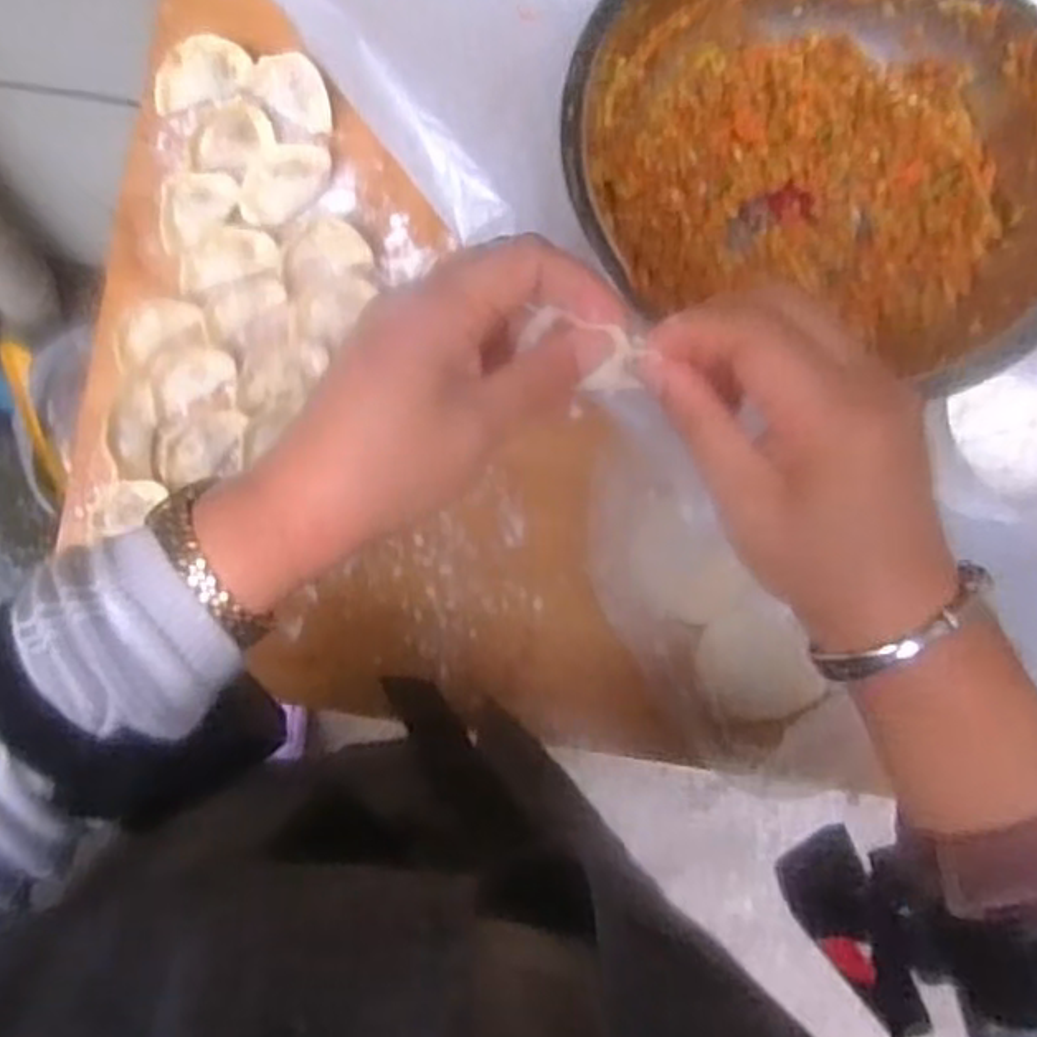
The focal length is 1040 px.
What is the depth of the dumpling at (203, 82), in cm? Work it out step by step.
Endpoints: (154, 76), (251, 76)
Real size: about 6.0 cm
Size in the image = 251 - 154 = 97 px
Distance = focal length * real size / size in the image = 1040 * 6.0 / 97 = 64.3 cm
